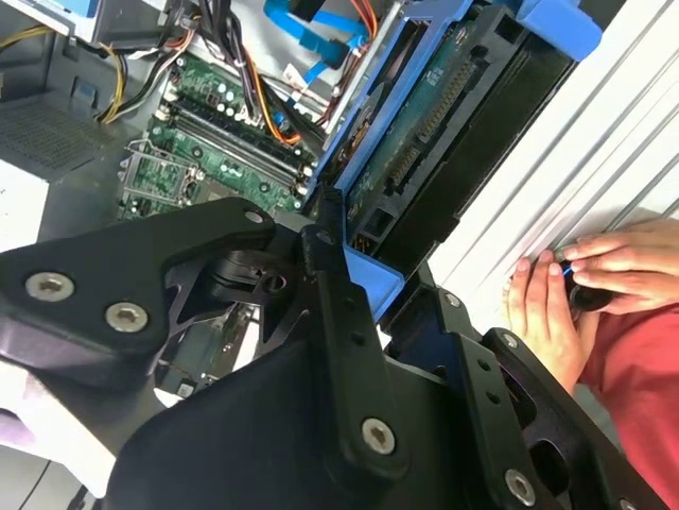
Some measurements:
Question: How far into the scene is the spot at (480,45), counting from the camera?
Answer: Approx. 0.105 m.

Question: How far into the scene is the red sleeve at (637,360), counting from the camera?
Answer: Approx. 0.669 m.

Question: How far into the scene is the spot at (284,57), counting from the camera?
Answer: Approx. 0.397 m.

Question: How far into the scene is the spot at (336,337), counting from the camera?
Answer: Approx. 0.077 m.

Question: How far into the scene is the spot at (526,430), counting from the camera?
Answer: Approx. 0.102 m.

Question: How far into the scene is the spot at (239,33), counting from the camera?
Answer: Approx. 0.320 m.

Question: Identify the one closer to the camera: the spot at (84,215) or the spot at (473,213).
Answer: The spot at (84,215).

